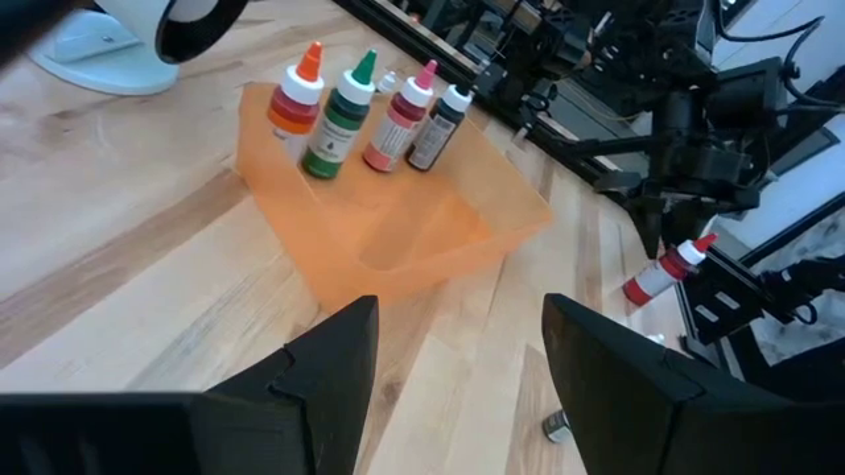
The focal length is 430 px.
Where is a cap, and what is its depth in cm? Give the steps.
Position in the image: (304, 85)
Edges: (285, 73), (318, 73)
Size in pixels = 318 − 285 = 33 px
Real size ≈ 2.3 cm
Depth = focal length × real size / size in pixels = 430 × 2.3 / 33 = 30.0 cm
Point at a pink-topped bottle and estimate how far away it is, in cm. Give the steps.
Position in the image: (388, 144)
Edges: (375, 169), (433, 61)
Size in pixels = √((433 − 375)² + (169 − 61)²) = 123 px
Real size ≈ 11.8 cm
Depth = focal length × real size / size in pixels = 430 × 11.8 / 123 = 41.3 cm
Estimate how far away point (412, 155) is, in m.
0.476
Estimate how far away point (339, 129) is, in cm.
35.5
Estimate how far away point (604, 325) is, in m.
0.085
